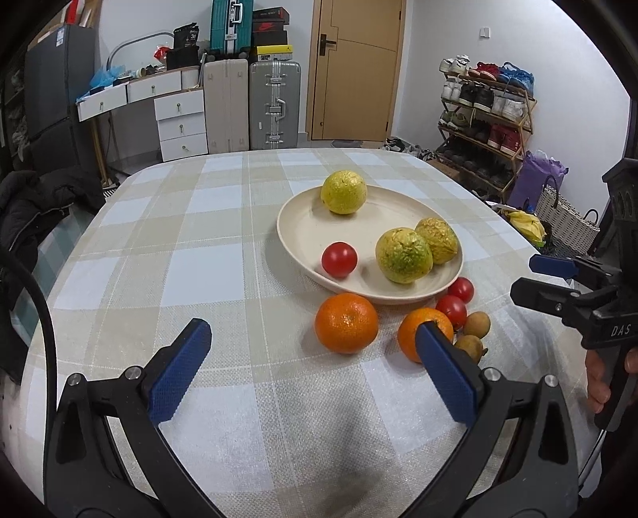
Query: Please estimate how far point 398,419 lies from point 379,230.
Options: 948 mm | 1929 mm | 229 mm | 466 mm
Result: 229 mm
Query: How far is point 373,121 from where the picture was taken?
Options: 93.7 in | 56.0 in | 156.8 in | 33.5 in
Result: 93.7 in
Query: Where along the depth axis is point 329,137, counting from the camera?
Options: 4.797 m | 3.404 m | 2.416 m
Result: 2.416 m
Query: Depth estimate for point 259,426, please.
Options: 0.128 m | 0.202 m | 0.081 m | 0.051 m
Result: 0.128 m
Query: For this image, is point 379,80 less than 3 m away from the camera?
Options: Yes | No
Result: Yes
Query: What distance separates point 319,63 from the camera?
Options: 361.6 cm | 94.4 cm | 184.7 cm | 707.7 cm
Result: 184.7 cm
